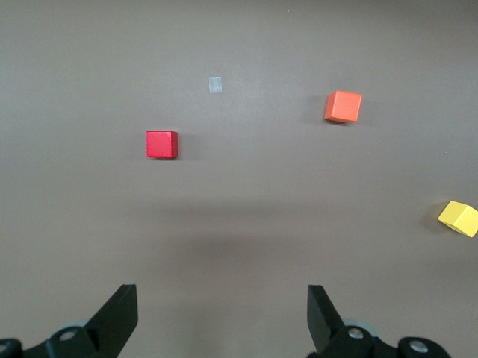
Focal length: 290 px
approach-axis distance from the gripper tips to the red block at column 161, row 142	383 millimetres
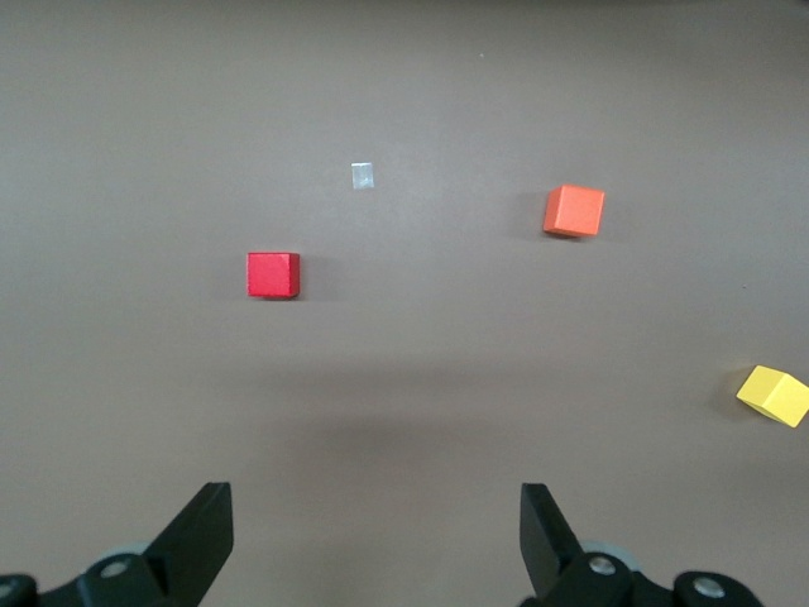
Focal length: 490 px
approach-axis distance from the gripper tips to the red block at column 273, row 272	389 millimetres
